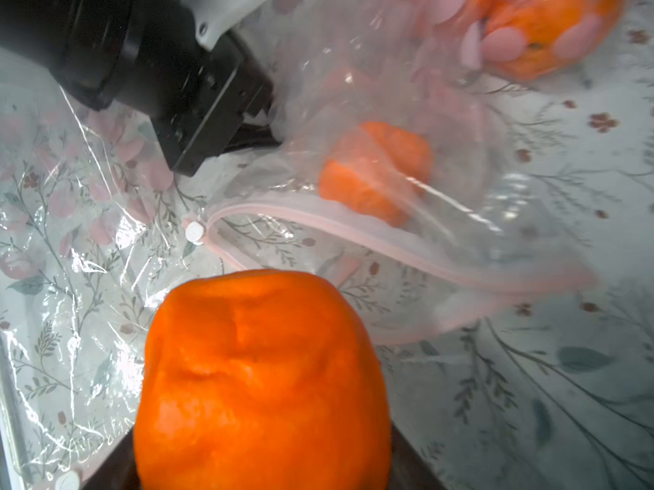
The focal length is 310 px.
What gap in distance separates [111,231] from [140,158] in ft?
0.217

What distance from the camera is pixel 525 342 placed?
0.727 feet

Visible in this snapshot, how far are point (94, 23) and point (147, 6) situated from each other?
0.024m

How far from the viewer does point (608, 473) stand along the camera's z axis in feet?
0.664

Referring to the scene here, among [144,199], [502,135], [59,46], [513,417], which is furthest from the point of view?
[502,135]

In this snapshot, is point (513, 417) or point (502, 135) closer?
point (513, 417)

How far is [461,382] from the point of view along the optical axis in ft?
0.694

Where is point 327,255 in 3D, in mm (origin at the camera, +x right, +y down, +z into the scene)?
(-2, 7, 232)

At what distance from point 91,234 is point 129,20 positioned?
0.170 metres

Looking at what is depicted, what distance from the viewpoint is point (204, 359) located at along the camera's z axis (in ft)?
0.206

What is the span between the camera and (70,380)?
19.3 cm

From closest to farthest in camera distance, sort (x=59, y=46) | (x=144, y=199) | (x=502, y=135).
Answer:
(x=59, y=46) < (x=144, y=199) < (x=502, y=135)

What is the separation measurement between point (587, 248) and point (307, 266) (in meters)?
0.184

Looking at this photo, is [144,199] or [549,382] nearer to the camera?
[549,382]

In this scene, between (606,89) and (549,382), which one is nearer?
(549,382)

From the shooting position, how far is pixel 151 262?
0.222 metres

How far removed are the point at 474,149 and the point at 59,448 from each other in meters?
0.360

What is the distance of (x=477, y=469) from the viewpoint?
0.649 feet

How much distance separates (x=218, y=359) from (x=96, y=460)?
0.681 ft

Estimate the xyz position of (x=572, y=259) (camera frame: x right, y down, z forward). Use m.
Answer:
(0.157, 0.009, 0.240)

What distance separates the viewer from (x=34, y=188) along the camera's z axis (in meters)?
0.235

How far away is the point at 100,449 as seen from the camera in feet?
0.597

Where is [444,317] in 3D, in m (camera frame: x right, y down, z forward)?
(0.074, 0.044, 0.223)
